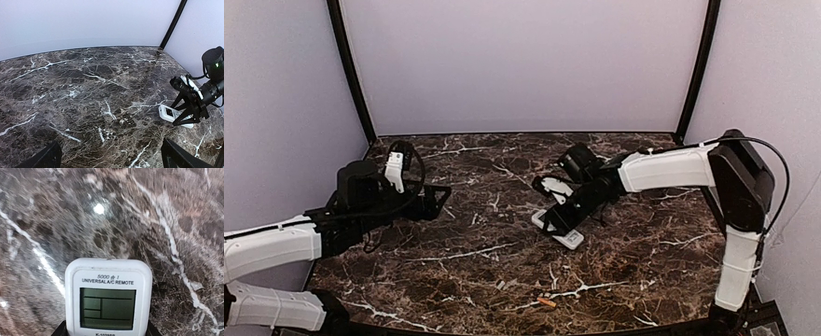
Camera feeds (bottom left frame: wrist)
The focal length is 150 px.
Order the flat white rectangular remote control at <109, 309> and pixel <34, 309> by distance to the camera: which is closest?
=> the flat white rectangular remote control at <109, 309>
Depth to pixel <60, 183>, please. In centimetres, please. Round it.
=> ~15 centimetres
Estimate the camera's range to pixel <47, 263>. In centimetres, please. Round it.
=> ~15 centimetres
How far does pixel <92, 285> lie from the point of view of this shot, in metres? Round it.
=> ~0.08 metres
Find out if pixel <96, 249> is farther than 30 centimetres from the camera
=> no
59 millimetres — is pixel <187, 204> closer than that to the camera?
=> no
